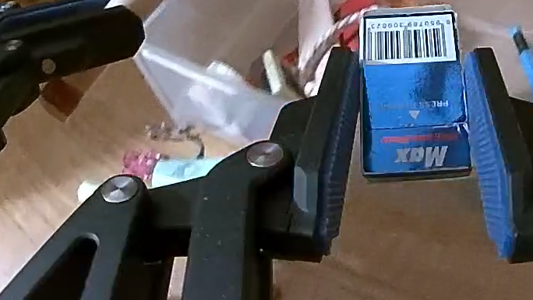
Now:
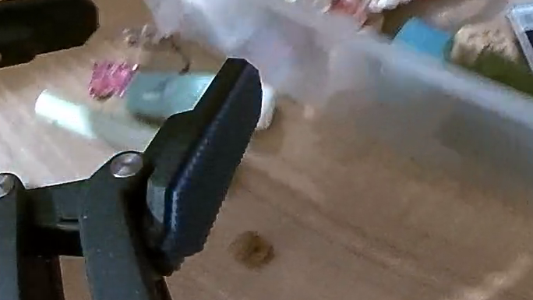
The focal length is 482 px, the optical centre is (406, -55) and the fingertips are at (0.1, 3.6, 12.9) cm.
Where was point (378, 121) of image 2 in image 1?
[359, 178]
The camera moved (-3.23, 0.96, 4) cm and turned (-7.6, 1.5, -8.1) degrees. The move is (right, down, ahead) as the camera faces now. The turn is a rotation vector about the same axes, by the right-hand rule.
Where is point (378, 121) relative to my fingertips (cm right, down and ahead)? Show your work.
In image 1: (359, 178)
Lens distortion: too large to triangulate
Depth by eye ≈ 18.0 cm
Right of the camera ≈ -1.1 cm
Down from the camera ≈ 6.9 cm
Offset = (right, down, depth) − fingertips = (-1.1, 6.9, 18.0) − (0.1, 3.6, 12.9) = (-1.2, 3.3, 5.1) cm
Between the fingers? no
